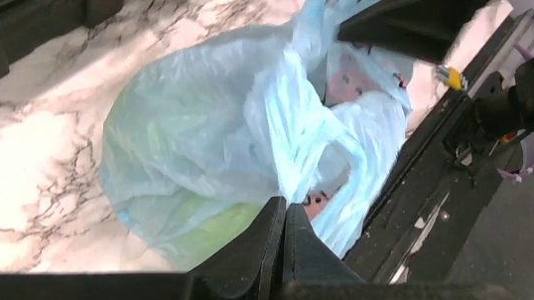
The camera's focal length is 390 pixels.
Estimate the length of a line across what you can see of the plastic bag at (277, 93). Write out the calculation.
Physical size ~ 20.6 cm
Endpoints: (124, 89), (408, 98)
Apparent size = sqrt((408 - 124)**2 + (98 - 89)**2) = 284 px
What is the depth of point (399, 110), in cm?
22.7
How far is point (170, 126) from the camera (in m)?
0.254
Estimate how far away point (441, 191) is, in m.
0.516
